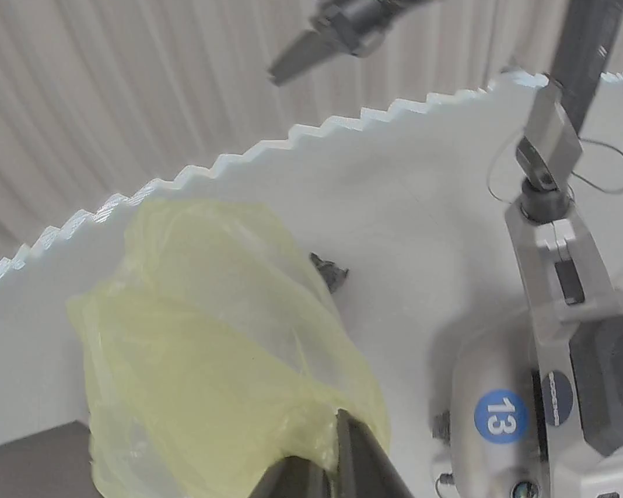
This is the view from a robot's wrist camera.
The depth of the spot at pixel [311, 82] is 127 centimeters.
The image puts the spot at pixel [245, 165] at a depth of 140 centimeters.
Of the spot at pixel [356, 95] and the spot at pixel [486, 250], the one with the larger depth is the spot at pixel [356, 95].
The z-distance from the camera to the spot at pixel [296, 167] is 132 centimeters.
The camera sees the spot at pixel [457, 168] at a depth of 119 centimeters.
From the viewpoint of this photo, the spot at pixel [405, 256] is 97 centimeters away.
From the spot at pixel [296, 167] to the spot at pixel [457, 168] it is 70 centimeters.
